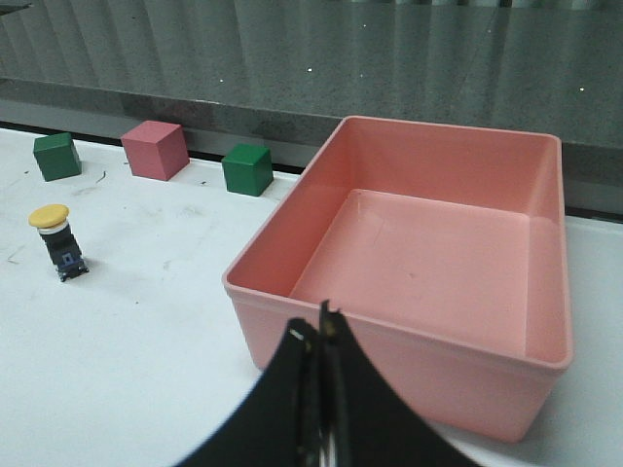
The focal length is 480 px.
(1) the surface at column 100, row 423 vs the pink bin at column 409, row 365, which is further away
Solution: The surface at column 100, row 423 sits farther back.
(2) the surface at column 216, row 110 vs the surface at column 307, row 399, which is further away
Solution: The surface at column 216, row 110 sits farther back.
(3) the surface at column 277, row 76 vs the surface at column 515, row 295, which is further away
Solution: The surface at column 277, row 76 sits farther back.
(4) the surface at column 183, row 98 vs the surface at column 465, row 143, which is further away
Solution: The surface at column 183, row 98 sits farther back.
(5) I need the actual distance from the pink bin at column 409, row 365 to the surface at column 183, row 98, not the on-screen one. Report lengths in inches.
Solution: Best guess: 19.8 in.
